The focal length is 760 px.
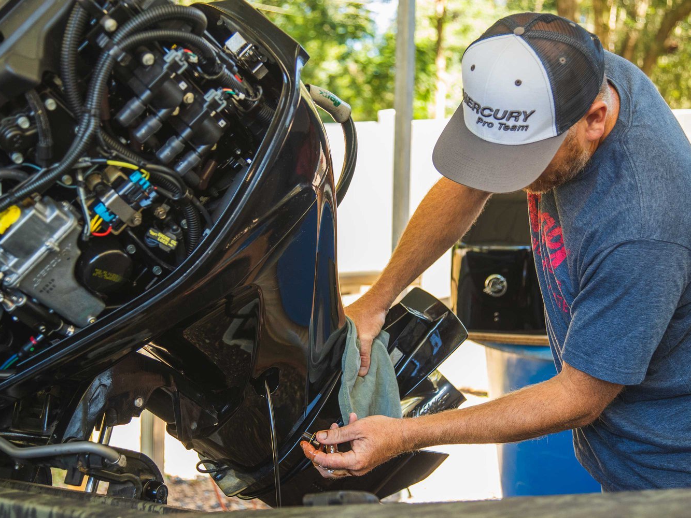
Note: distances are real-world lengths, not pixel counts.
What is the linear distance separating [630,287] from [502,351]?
1440mm

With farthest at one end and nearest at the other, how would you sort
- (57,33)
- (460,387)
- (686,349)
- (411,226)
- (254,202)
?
(460,387) → (411,226) → (686,349) → (254,202) → (57,33)

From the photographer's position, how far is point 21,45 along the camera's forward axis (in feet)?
3.78

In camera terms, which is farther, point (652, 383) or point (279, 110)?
point (652, 383)

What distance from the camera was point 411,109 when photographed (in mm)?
3588

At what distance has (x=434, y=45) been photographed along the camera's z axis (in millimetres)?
17731

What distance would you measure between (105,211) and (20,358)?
0.32 meters

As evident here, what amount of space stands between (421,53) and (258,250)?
16.5 m

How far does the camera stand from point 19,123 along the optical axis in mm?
1152

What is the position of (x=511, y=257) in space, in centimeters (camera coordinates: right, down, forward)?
(63, -1, 290)

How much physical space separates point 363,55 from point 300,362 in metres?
15.6

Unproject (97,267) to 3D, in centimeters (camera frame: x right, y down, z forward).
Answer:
(-42, 1, 126)

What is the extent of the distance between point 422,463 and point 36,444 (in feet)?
3.00

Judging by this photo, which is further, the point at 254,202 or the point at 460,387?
the point at 460,387

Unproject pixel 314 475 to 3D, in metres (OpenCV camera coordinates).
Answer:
(-0.07, 0.50, 1.75)

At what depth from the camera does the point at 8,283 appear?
1.20m

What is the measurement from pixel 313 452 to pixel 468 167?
696 mm

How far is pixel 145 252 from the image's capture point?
4.43ft

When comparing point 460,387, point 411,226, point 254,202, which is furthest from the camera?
point 460,387

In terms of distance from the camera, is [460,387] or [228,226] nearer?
[228,226]

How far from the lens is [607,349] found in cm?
150

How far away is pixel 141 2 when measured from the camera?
1241 mm

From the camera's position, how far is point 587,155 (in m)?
1.59
